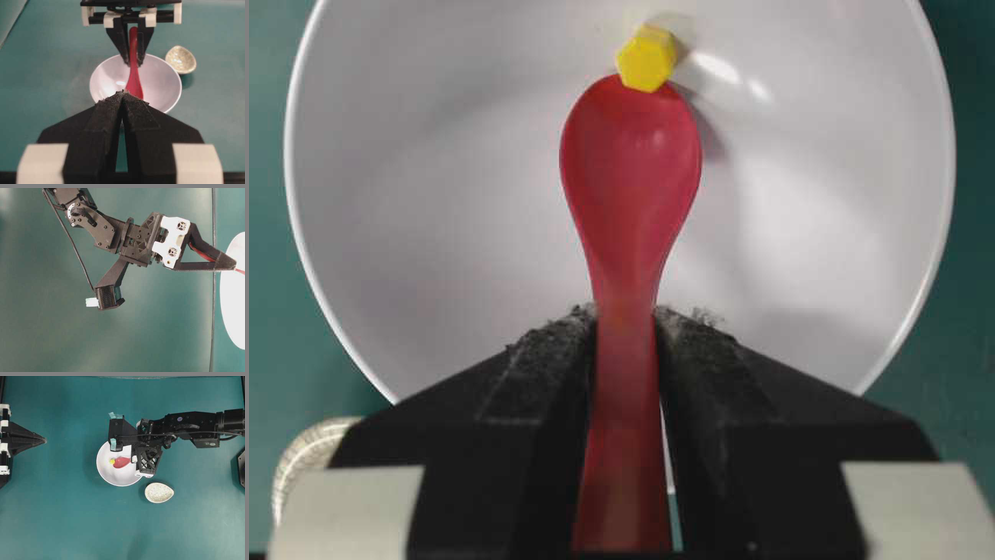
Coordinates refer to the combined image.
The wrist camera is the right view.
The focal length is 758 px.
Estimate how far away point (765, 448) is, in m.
0.081
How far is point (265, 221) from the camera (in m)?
0.253
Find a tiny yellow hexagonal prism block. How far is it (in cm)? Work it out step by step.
Pixel: (647, 58)
Edges: (625, 85), (671, 34)
Size in pixels = sqrt((671 - 625)^2 + (85 - 34)^2) = 69 px
True size ≈ 1.8 cm
Depth = focal length * true size / size in pixels = 758 * 1.8 / 69 = 19.8 cm
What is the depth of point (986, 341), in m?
0.240
